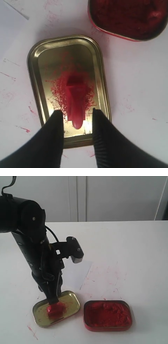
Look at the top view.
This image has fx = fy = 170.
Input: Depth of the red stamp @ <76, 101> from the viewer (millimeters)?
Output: 180 mm
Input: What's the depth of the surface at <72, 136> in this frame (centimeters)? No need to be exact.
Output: 22 cm
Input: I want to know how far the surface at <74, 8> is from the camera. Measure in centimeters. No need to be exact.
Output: 19 cm
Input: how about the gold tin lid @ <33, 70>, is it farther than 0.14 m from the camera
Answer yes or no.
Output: yes
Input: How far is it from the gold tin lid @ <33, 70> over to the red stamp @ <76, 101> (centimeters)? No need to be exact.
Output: 6 cm
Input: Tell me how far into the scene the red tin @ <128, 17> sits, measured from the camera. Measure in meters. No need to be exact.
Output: 0.18 m
